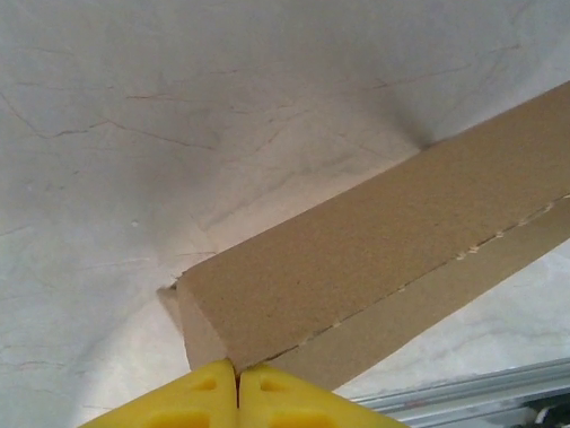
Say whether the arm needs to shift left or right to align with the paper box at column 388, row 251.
Right.
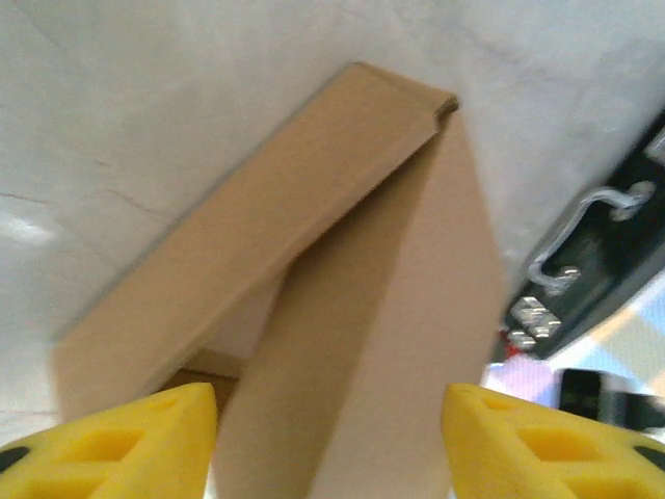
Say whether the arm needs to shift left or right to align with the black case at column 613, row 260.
Right.
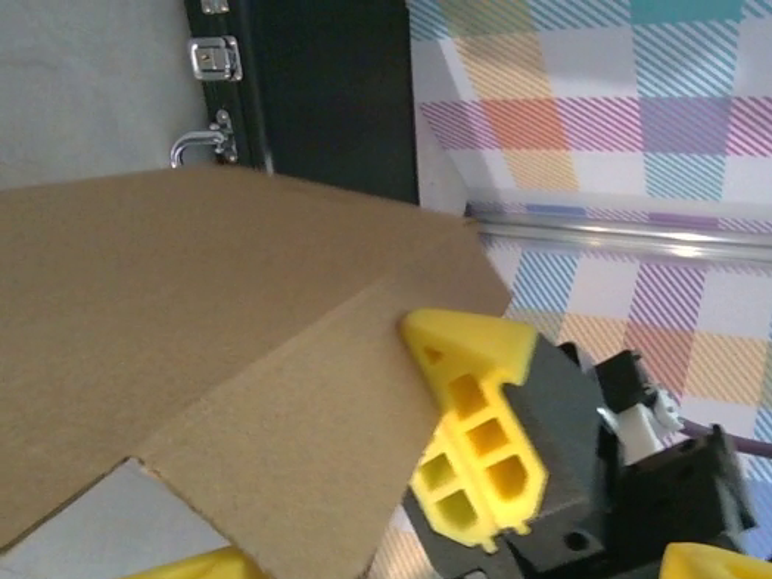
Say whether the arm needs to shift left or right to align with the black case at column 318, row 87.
Left.
